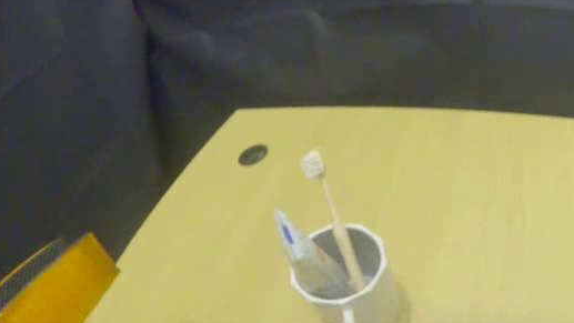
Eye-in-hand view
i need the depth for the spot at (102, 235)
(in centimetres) Roughly 76.5 centimetres.
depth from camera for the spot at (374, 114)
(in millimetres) Roughly 599 millimetres from the viewpoint.
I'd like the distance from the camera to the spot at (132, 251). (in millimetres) 535 millimetres.
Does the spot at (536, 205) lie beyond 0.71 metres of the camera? No.
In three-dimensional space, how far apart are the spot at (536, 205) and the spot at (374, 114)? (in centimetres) About 33.0 centimetres, straight-line.
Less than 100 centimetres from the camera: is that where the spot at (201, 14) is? Yes.
